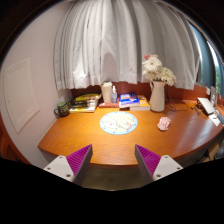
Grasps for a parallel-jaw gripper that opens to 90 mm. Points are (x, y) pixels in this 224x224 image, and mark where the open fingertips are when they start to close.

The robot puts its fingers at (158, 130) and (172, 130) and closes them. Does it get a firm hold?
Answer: No

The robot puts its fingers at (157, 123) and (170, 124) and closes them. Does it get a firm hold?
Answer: Yes

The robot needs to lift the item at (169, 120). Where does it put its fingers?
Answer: [[157, 122], [169, 128]]

